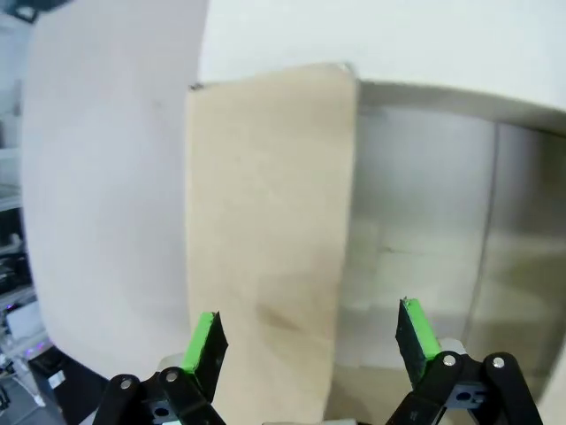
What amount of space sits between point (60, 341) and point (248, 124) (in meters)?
0.578

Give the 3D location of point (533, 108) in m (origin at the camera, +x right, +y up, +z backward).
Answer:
(0.161, 0.070, -0.152)

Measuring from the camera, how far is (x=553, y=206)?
0.736ft

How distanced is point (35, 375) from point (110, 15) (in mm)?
1878

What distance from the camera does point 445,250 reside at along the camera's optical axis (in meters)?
0.260

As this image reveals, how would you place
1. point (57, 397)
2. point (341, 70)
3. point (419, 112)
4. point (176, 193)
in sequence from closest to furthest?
point (341, 70) → point (419, 112) → point (176, 193) → point (57, 397)

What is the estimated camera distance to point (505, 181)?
23.5 centimetres

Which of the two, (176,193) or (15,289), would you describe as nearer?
(176,193)

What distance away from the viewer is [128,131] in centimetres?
33.0

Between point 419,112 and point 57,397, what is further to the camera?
point 57,397

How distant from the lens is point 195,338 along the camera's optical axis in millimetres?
116

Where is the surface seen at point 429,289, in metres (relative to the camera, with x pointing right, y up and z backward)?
(0.135, -0.066, -0.270)

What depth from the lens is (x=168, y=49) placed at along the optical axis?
0.978 ft

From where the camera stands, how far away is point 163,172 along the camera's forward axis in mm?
326

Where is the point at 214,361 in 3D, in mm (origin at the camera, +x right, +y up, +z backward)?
(-28, -58, -119)

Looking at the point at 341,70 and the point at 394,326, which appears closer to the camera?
the point at 341,70

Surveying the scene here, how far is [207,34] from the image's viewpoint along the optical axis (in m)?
0.190

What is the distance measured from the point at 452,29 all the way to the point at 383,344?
10.88 inches

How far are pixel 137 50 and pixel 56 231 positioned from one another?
11.57 inches

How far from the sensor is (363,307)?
0.290 m

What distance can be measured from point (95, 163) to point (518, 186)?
465 millimetres

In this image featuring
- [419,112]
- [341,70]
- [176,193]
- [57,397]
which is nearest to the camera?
[341,70]
